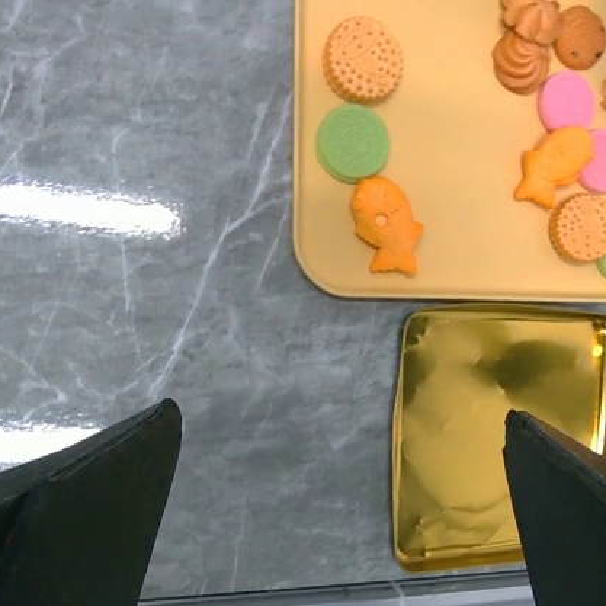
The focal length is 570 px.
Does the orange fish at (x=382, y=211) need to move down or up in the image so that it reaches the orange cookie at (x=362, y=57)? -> Up.
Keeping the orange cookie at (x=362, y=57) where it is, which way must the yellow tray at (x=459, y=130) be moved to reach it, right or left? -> Left.
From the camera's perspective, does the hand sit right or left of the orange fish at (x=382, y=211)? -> Left.
